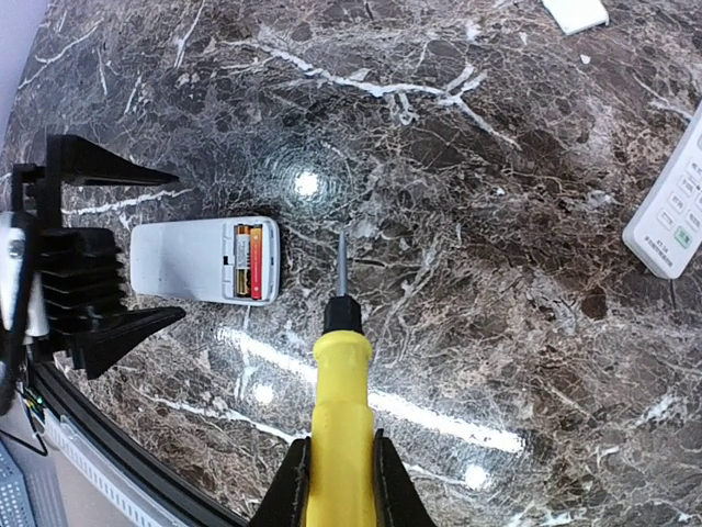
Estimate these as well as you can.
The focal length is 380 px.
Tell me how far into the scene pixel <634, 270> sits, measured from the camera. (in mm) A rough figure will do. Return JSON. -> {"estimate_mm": 156}
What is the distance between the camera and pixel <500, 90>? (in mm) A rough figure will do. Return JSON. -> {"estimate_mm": 181}
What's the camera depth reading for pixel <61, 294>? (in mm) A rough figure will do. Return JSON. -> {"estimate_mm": 154}
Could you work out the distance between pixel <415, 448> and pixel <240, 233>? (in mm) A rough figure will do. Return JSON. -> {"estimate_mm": 167}
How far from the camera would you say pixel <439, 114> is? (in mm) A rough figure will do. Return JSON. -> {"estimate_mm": 194}
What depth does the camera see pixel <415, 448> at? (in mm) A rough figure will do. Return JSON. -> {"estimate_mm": 201}
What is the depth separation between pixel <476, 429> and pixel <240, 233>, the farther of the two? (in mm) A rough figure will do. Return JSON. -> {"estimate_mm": 37}
